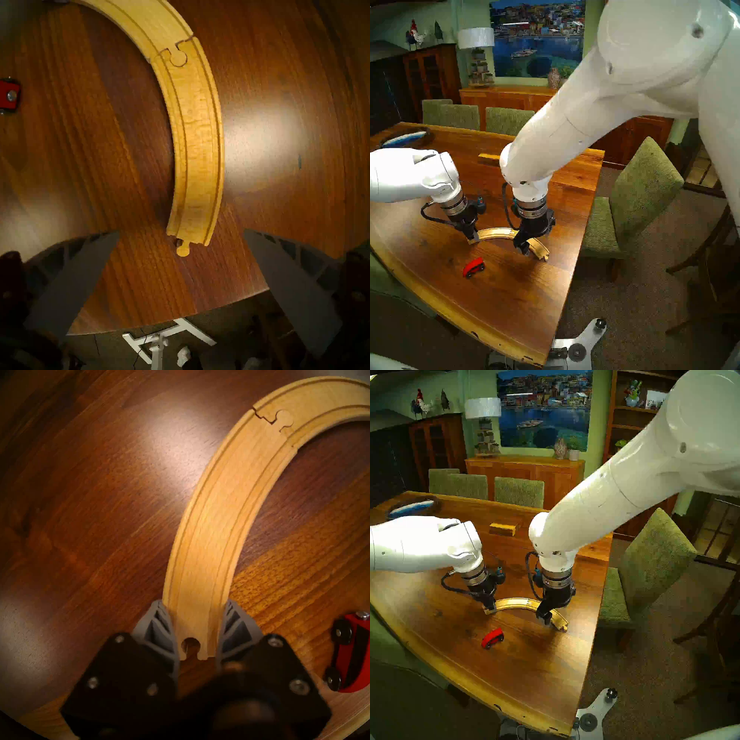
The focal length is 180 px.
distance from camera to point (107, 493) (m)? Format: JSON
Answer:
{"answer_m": 0.121}
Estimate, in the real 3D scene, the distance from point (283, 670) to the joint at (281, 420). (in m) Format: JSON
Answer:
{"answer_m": 0.133}
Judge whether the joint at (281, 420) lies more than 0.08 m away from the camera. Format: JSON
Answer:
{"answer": true}
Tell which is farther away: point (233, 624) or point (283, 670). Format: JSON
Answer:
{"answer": "point (233, 624)"}
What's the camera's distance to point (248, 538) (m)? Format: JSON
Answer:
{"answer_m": 0.116}
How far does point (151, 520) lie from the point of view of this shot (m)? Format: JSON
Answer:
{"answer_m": 0.120}
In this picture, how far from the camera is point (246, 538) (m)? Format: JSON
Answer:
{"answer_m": 0.116}
